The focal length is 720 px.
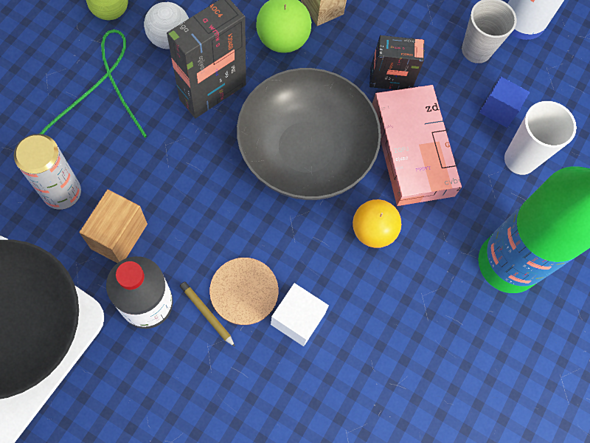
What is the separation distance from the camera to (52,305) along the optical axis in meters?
0.88

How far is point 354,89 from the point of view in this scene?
1029mm

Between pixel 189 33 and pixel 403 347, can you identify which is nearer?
pixel 189 33

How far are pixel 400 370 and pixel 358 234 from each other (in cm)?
18.7

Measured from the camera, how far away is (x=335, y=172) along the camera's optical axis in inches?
40.60

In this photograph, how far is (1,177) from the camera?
39.66 inches

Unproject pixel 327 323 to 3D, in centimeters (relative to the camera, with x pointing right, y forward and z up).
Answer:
(4.4, 96.6, -13.6)

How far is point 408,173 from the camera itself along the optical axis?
1003mm

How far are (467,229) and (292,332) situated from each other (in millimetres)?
296

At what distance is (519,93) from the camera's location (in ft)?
3.40

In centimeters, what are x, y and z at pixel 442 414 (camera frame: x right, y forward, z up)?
(19.1, 93.5, -24.9)

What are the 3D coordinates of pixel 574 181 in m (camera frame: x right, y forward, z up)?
(0.292, 0.756, 0.041)

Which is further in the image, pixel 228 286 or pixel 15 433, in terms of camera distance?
pixel 228 286

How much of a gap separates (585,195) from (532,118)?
0.918 ft

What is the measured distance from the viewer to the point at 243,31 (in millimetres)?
944

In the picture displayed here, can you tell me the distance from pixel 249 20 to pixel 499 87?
389mm

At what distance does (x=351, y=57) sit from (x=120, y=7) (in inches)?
13.82

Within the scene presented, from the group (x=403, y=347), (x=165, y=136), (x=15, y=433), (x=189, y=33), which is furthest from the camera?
(x=165, y=136)

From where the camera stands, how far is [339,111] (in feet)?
3.46

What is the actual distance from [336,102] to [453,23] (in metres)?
0.25

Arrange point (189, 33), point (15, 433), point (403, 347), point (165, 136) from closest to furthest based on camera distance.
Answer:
point (15, 433) < point (189, 33) < point (403, 347) < point (165, 136)

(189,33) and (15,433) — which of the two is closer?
(15,433)

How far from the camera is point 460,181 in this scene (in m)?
1.04
